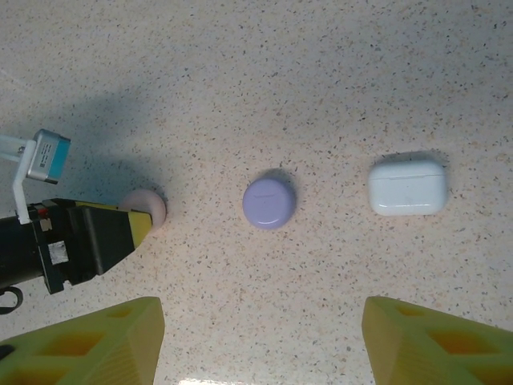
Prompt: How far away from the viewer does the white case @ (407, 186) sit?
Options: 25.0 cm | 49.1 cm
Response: 25.0 cm

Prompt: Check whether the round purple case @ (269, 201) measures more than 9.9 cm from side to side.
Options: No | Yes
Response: No

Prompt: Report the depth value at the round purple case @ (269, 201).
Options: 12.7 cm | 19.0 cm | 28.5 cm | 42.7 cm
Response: 28.5 cm

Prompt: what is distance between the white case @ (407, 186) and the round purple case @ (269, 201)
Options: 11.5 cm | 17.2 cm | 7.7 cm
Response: 11.5 cm

